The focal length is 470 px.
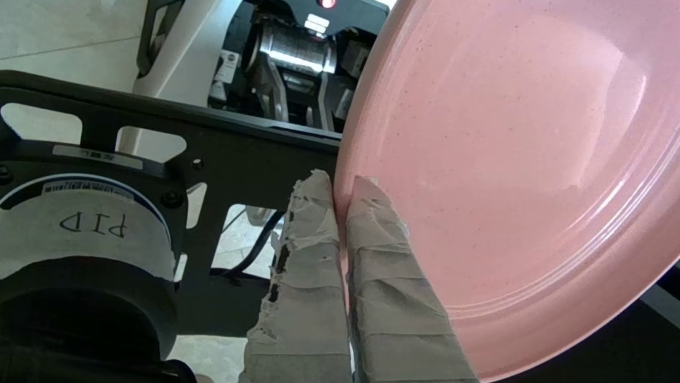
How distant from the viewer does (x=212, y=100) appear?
0.913 meters

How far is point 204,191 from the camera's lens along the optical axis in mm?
262

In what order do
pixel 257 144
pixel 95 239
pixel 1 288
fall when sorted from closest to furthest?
pixel 1 288 < pixel 95 239 < pixel 257 144

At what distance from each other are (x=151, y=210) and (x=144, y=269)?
48 millimetres

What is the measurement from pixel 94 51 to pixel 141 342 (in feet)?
3.315

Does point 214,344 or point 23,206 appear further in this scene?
point 214,344

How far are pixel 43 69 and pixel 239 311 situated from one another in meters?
0.946

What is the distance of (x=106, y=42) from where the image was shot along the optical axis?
3.249 feet

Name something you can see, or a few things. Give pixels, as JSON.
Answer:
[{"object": "pink plate", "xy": [548, 148]}]

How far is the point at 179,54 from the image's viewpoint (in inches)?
32.38

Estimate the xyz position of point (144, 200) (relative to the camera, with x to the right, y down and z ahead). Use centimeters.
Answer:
(-9.8, 0.4, 22.7)

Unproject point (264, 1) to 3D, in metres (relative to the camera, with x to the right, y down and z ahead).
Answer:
(-0.138, -0.344, 0.857)

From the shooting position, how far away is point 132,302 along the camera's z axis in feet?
0.553

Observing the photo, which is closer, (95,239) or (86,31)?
(95,239)

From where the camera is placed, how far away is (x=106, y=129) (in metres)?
0.224

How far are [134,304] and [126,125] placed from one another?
102 millimetres

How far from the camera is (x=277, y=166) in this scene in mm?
265

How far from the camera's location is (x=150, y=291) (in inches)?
7.15
